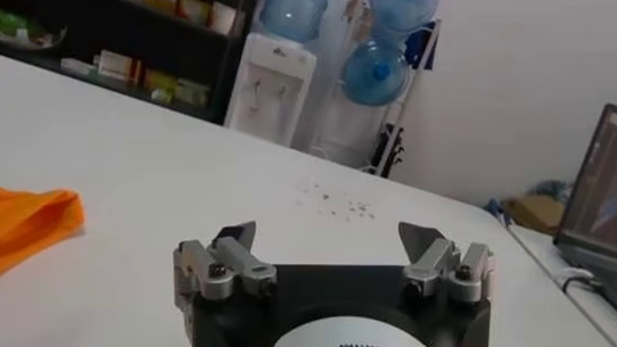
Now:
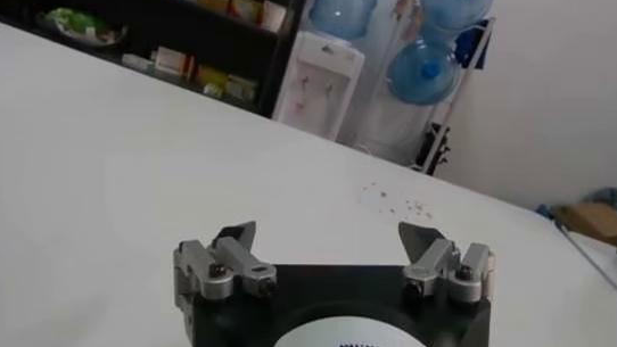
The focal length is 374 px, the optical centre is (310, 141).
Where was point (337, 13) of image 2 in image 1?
[288, 15]
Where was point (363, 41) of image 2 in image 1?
[315, 43]
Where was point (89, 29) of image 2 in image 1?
[20, 30]
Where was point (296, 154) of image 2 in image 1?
[236, 158]
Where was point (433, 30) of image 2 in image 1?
[383, 31]
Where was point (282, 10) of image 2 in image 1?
[232, 12]
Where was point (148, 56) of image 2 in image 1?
[90, 60]
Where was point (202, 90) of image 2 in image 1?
[149, 96]
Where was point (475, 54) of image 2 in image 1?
[423, 55]
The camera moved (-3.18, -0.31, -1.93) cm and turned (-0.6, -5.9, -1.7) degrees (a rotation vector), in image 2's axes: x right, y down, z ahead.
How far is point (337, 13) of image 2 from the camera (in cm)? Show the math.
Match in image 1: (288, 15)
Lens distortion: small
Corrected for the turn = (288, 15) rotated by (0.6, 5.9, 1.7) degrees = (330, 11)
Disparity in x = 330 - 337 = -7 px, too small to triangulate
Depth by eye ≈ 155.0 cm
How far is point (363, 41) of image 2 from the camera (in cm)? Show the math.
Match in image 1: (315, 43)
Lens distortion: small
Corrected for the turn = (315, 43) rotated by (0.6, 5.9, 1.7) degrees = (357, 39)
Disparity in x = 357 - 363 = -6 px, too small to triangulate
Depth by eye ≈ 185.8 cm
